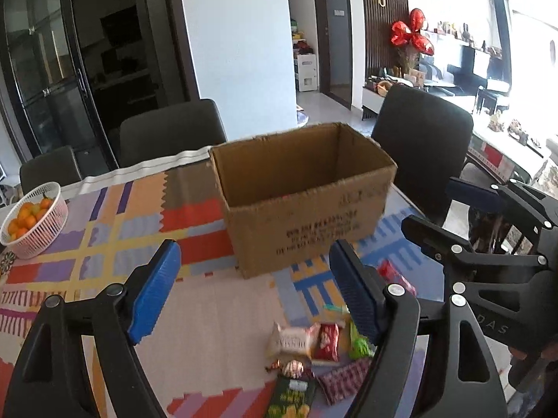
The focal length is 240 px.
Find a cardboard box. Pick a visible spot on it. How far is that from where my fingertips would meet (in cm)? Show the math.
Where the fingertips would meet: at (254, 242), depth ~ 13.1 cm
Cardboard box: at (286, 220), depth ~ 27.1 cm
Forward = object depth - fingertip depth = 27.1 - 13.1 = 14.0 cm
Right of the fingertips ~ 3.7 cm
Down from the fingertips ~ 1.1 cm
Straight-line distance = sqrt(forward**2 + right**2 + down**2) = sqrt(14.0**2 + 3.7**2 + 1.1**2) = 14.5 cm
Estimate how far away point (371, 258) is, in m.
0.333
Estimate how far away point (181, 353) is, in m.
0.244
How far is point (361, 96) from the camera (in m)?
2.393
